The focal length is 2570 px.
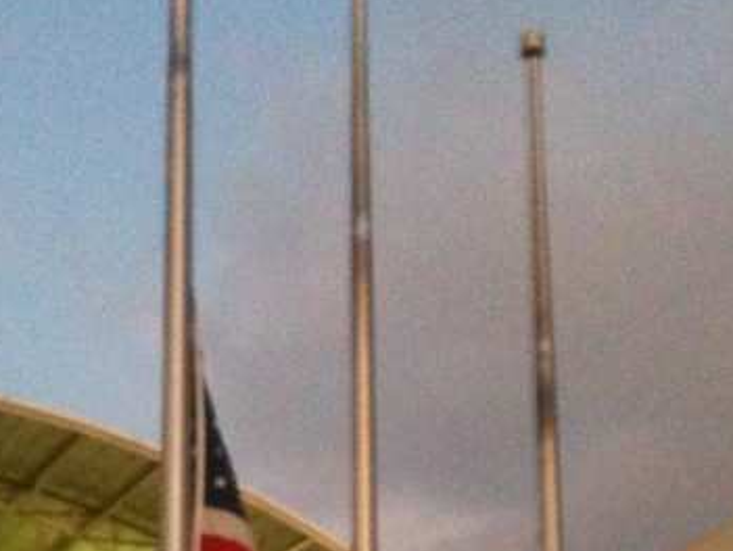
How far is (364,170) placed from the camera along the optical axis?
74.8 ft

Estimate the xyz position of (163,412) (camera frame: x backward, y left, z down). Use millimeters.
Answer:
(-19275, 1523, 1028)

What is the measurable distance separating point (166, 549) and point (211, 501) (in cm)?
136

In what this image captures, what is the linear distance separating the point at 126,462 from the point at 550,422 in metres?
28.4

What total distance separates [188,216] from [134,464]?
103 feet

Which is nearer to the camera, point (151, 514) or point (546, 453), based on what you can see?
point (546, 453)

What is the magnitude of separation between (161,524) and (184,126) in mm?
3315

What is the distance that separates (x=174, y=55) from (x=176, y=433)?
132 inches

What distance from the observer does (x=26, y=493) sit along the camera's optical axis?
51550mm

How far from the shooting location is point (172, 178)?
20.1 metres

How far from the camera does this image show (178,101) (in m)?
20.6

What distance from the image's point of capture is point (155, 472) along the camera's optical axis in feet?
167

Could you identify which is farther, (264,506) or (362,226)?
(264,506)

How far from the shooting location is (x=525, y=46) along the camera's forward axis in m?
25.2

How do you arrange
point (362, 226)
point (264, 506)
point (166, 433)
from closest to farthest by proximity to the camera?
point (166, 433) < point (362, 226) < point (264, 506)

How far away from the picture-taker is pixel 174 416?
19199 millimetres

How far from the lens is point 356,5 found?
23445mm

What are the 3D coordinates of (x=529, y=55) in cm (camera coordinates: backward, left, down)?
(-2521, -160, -216)

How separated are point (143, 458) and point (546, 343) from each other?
27.6 metres

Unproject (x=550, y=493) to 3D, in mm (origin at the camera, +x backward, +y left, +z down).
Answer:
(-22812, -1629, 1935)

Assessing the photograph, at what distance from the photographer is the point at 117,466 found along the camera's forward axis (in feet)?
167

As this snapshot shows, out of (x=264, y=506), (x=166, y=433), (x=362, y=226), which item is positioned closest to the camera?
(x=166, y=433)
